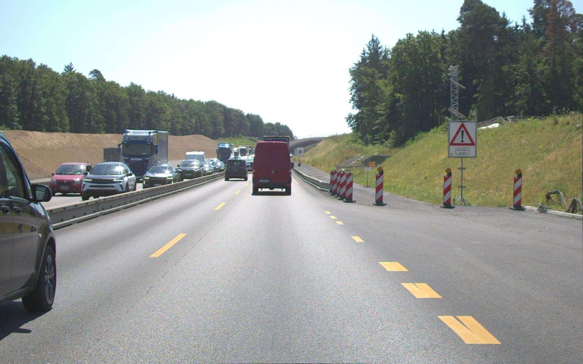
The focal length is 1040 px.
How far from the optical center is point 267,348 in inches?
339

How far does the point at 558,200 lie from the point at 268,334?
1186 inches

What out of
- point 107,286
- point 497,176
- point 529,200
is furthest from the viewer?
point 497,176

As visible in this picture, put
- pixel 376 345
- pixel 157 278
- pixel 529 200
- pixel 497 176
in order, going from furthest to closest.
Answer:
1. pixel 497 176
2. pixel 529 200
3. pixel 157 278
4. pixel 376 345

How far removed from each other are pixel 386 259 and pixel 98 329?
8132mm

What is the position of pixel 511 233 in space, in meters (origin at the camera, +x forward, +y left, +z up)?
(24.20, -5.16, -1.27)

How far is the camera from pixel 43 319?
33.3ft

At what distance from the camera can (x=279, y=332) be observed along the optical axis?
946 centimetres

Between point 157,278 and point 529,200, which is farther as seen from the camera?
point 529,200

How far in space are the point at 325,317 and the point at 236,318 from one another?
0.91 m

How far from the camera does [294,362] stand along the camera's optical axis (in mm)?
8116

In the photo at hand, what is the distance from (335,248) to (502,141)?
4789 centimetres

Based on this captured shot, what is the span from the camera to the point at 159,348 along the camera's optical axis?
8.69 m

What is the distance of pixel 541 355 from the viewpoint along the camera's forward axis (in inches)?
331

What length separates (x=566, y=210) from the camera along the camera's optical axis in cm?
3478

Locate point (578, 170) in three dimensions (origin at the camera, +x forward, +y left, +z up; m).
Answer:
(41.37, -11.50, 0.33)

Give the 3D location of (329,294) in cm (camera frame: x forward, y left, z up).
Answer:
(1228, -47, -137)

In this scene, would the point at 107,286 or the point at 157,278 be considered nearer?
the point at 107,286

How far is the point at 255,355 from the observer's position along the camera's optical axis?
327 inches

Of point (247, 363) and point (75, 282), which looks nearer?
point (247, 363)

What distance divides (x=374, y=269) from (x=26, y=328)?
22.4 ft

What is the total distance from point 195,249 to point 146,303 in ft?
23.9

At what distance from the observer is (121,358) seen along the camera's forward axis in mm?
8183
